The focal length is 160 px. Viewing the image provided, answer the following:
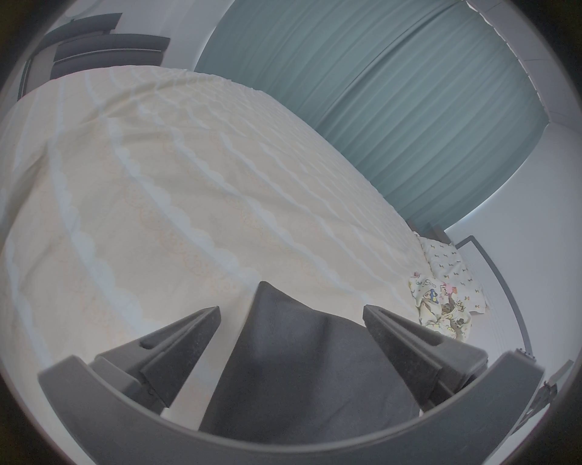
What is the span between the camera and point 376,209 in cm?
60.1

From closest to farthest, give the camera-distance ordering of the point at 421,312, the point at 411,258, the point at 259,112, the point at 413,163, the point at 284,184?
the point at 284,184
the point at 421,312
the point at 259,112
the point at 411,258
the point at 413,163

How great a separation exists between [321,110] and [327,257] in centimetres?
142.7

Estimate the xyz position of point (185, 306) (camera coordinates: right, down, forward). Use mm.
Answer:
(-72, 51, 89)

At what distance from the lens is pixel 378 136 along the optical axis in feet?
3.60

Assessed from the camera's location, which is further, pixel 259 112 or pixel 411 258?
pixel 411 258

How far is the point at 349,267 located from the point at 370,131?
1384 millimetres

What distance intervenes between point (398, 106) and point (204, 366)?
166.1 cm

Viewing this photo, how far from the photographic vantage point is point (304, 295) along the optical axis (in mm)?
153

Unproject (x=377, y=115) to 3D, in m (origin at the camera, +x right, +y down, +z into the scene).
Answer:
(0.717, -0.964, 1.004)

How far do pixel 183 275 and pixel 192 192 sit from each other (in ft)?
0.28

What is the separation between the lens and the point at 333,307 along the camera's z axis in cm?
16.6

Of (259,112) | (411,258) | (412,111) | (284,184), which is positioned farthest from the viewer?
(412,111)

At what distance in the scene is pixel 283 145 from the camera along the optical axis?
37.9cm

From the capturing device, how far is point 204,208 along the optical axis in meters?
0.14

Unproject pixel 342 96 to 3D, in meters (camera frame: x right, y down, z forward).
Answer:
(0.423, -1.117, 0.997)

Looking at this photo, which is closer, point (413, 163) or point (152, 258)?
point (152, 258)

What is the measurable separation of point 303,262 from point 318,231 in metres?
0.07

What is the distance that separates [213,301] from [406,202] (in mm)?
1722

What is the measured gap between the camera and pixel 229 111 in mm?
320

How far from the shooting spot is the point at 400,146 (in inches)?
42.06

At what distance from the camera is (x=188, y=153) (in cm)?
16.6
